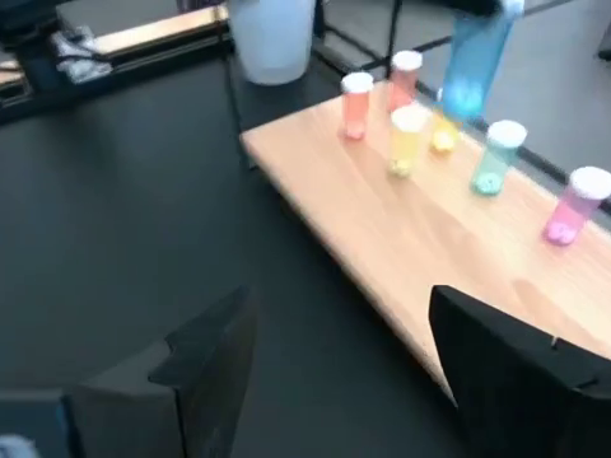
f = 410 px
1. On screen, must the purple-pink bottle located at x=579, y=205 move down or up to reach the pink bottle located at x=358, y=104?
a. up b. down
a. up
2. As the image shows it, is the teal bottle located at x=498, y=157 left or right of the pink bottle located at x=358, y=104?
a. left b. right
b. right
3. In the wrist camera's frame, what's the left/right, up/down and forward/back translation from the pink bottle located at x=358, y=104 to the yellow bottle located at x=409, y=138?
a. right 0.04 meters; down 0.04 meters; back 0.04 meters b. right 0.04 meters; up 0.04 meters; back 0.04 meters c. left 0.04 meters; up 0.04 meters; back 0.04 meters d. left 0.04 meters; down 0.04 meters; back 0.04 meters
a. right 0.04 meters; down 0.04 meters; back 0.04 meters
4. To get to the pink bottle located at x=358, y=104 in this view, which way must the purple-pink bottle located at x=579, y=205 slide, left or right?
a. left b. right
a. left
